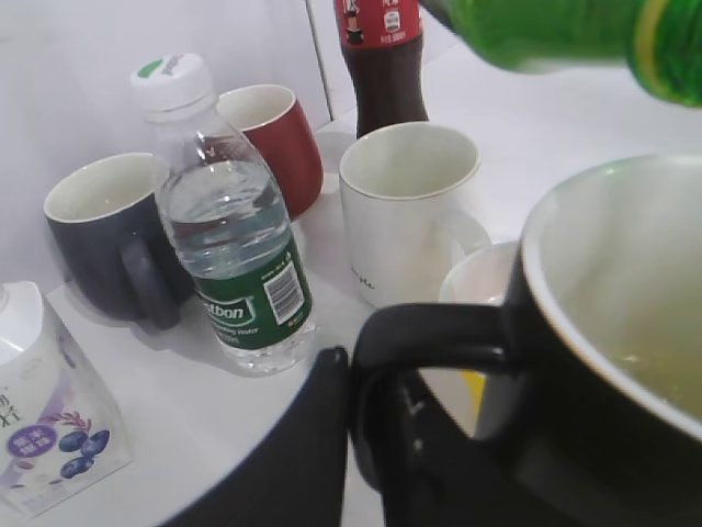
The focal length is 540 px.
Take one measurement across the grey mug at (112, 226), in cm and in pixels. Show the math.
Physical size ≈ 11.3 cm
Opposite edges: (97, 161), (136, 322)
Apparent size = √((136 - 97)² + (322 - 161)²) = 166 px
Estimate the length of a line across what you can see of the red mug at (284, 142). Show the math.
Physical size ≈ 10.8 cm
Opposite edges: (246, 87), (319, 193)
Apparent size = √((319 - 246)² + (193 - 87)²) = 129 px
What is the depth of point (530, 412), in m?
0.094
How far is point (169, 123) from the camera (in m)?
0.231
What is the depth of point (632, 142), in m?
0.438
